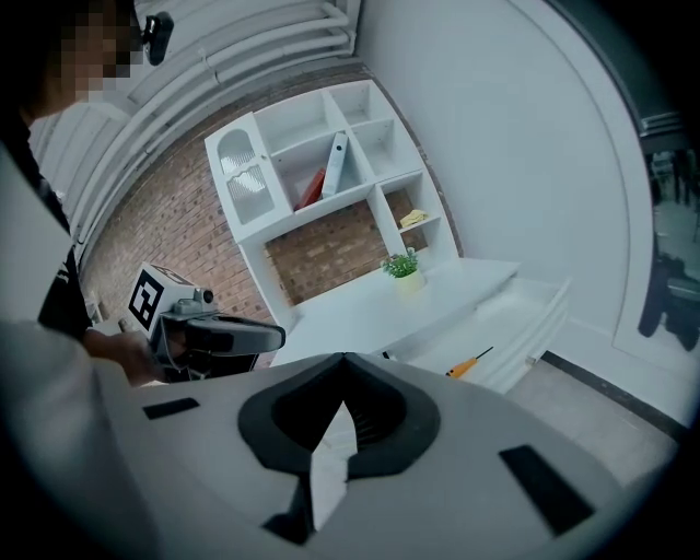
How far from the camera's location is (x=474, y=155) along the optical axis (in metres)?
0.65

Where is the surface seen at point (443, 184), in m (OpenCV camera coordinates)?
(0.694, -0.637, 1.002)

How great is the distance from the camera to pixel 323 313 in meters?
0.86

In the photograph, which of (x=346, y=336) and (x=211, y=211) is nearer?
(x=346, y=336)

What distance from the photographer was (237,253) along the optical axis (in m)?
0.97

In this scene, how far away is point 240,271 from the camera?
3.250ft

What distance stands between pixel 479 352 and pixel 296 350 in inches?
24.38

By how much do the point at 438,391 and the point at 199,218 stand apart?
1.45 m

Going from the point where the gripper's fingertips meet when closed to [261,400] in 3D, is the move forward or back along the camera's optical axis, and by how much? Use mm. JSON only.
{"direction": "back", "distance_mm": 57}

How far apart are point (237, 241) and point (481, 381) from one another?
94.3 centimetres

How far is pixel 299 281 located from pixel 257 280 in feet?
1.12

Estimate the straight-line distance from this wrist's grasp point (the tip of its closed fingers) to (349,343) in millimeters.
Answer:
437

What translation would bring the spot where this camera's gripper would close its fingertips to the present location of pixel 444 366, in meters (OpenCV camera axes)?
(0.286, 0.214, 0.287)

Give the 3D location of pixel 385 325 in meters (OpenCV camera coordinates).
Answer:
(0.129, 0.173, 0.525)

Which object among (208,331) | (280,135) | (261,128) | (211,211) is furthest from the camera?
(211,211)

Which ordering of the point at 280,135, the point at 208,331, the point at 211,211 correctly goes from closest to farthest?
the point at 208,331, the point at 280,135, the point at 211,211

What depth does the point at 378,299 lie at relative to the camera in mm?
749

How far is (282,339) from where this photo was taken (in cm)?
17.5

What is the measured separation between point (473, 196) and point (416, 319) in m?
0.88

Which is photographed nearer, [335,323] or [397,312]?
[397,312]

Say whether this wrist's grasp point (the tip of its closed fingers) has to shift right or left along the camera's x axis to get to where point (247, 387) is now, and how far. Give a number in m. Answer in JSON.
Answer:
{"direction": "left", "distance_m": 0.035}

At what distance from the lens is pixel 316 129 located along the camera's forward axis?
0.84 metres

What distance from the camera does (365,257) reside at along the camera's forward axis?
1.05 metres

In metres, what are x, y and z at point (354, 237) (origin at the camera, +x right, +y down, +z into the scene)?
(0.053, -0.224, 1.029)

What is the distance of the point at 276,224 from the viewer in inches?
27.94

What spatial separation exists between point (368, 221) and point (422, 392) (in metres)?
1.04

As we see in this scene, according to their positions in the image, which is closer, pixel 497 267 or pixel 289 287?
pixel 497 267
